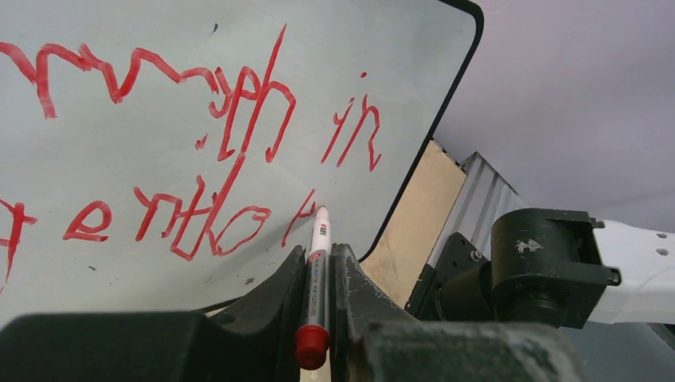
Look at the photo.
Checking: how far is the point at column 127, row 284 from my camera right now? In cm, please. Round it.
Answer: 17
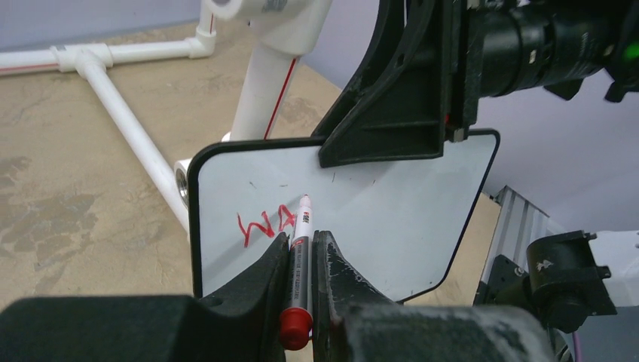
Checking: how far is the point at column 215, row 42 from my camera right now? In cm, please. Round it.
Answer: 57
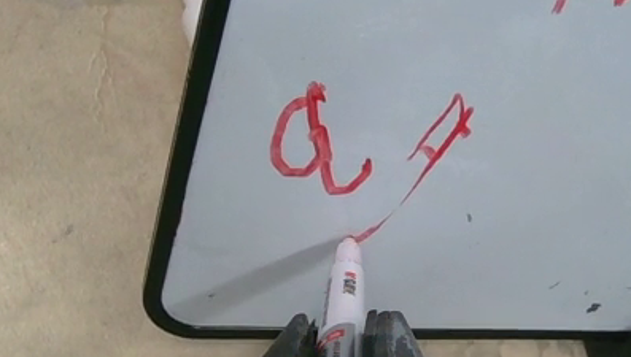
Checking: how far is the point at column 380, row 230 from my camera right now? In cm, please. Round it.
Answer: 22
